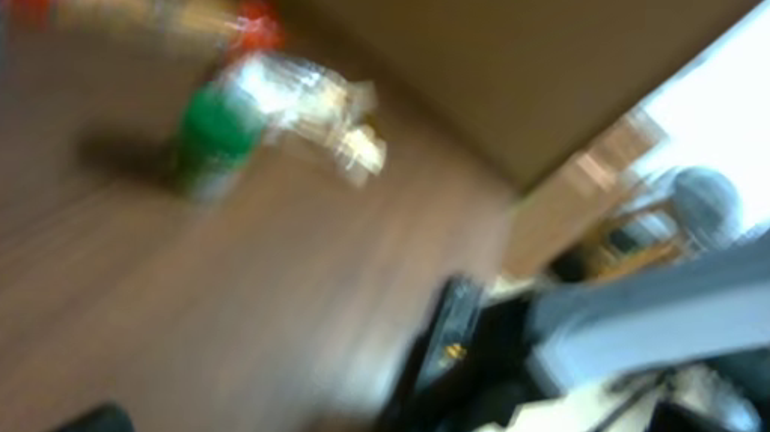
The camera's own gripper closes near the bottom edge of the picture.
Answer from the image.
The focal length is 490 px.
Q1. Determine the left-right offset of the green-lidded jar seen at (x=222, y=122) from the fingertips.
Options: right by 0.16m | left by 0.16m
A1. left by 0.16m

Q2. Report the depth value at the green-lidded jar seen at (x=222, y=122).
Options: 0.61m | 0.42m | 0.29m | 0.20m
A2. 0.42m

